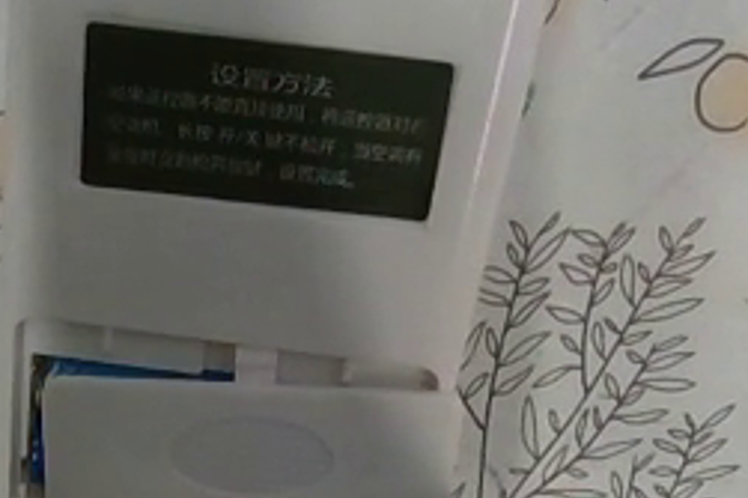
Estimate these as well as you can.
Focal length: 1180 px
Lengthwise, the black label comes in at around 0.036 m.
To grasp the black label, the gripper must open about 0.016 m.
